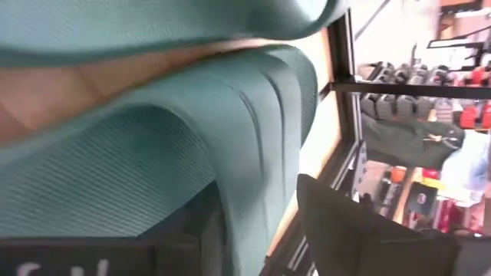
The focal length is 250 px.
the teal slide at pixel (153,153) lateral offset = 2 in left.
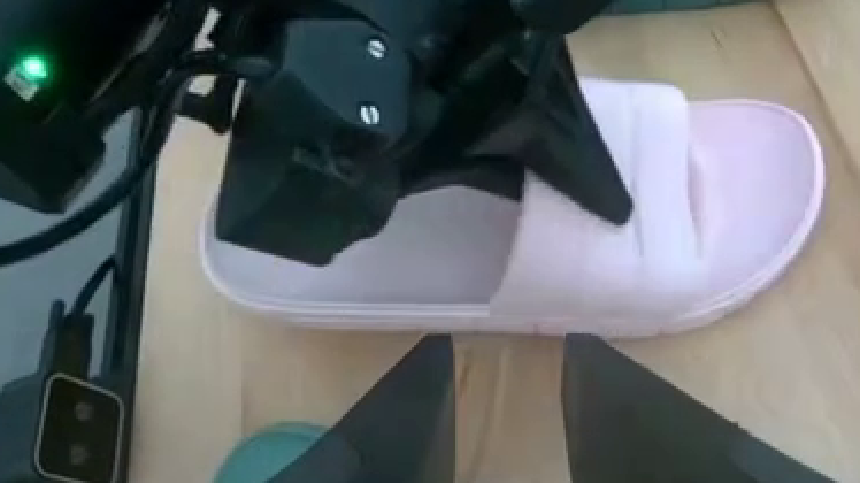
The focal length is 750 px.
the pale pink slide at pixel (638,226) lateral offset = 2 in right.
